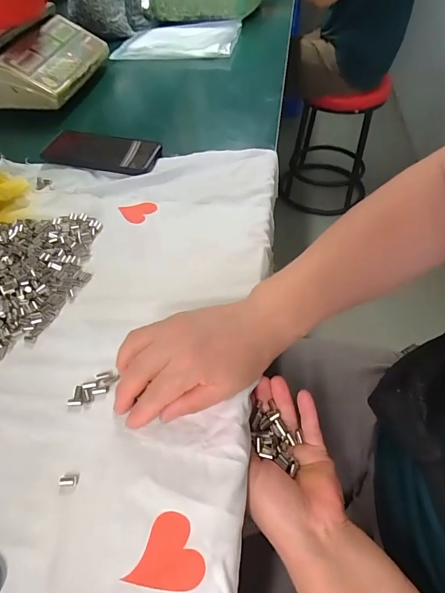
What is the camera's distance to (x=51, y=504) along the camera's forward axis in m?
0.24

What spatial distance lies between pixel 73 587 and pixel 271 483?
0.471 feet

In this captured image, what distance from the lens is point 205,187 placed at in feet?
1.54

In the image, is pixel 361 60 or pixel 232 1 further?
pixel 361 60

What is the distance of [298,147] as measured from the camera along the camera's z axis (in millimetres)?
1750

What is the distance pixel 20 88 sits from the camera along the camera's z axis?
1.932ft

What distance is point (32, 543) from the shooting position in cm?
22.6

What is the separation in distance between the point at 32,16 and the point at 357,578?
871mm

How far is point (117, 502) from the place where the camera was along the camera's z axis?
0.24 meters

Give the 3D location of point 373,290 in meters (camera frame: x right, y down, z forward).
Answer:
(0.122, -0.004, 0.313)

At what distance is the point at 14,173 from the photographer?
0.51 metres

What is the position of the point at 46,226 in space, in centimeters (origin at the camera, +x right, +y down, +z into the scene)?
(-21.1, -8.4, 42.7)

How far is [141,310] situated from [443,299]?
396 millimetres

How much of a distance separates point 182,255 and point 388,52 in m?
1.37

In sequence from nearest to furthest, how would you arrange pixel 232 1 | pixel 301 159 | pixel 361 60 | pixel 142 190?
pixel 142 190
pixel 232 1
pixel 361 60
pixel 301 159

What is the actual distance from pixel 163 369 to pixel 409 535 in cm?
24.2

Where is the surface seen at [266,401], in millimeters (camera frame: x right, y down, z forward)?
(38, 93, 326)

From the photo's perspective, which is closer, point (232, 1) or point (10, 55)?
point (10, 55)

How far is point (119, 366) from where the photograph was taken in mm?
274

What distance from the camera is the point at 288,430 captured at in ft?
1.03

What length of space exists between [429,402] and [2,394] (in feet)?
1.13

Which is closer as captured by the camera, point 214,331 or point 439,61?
point 214,331

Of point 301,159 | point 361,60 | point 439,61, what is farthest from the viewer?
point 301,159
